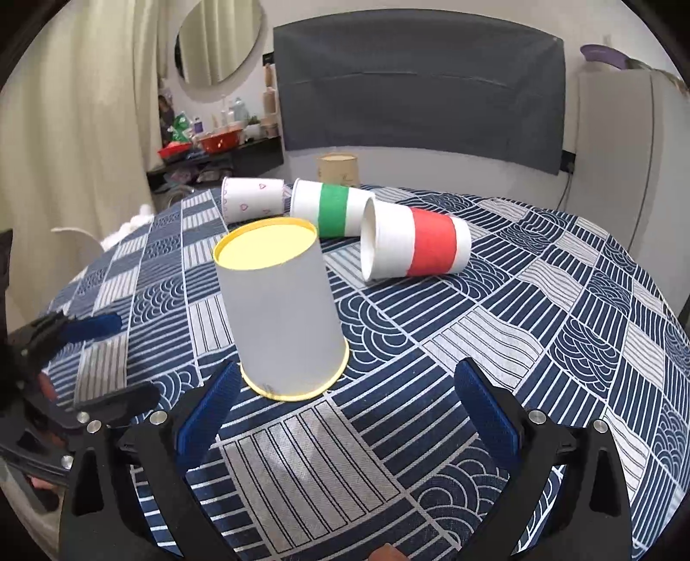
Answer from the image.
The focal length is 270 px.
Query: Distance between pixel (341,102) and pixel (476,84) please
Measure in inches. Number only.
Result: 20.1
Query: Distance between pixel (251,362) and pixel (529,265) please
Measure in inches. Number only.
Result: 11.7
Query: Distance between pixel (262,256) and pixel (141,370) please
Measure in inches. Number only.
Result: 6.4
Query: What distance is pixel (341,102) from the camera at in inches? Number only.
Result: 32.7
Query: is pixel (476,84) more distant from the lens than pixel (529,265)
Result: yes
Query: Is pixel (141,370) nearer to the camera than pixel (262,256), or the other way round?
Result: pixel (262,256)
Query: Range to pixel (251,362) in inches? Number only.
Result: 5.5
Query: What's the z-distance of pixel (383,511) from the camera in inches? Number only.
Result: 3.7
